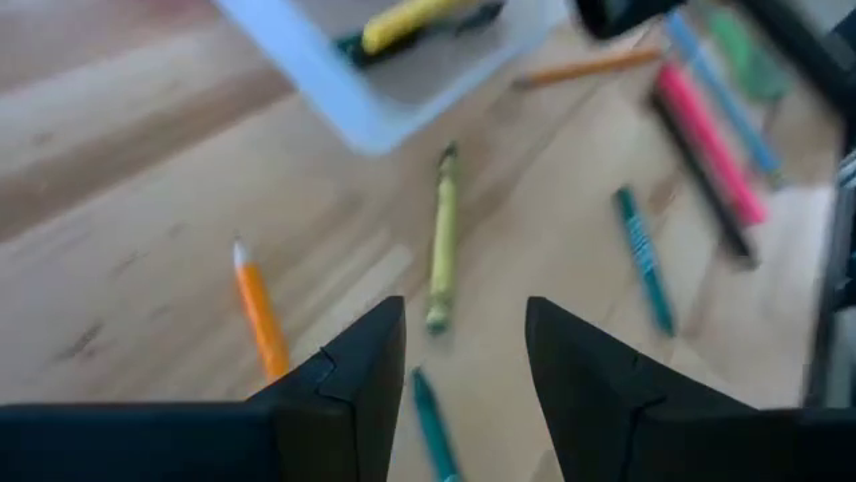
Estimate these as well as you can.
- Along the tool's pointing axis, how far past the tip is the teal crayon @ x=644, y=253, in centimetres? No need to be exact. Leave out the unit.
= 16
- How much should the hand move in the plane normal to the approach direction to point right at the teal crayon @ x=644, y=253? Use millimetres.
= right 125 and down 44
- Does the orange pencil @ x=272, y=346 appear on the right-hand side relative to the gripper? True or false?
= False
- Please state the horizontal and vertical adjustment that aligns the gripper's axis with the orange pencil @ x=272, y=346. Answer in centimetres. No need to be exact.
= left 7 and down 3
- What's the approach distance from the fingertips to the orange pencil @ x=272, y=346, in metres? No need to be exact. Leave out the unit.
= 0.04
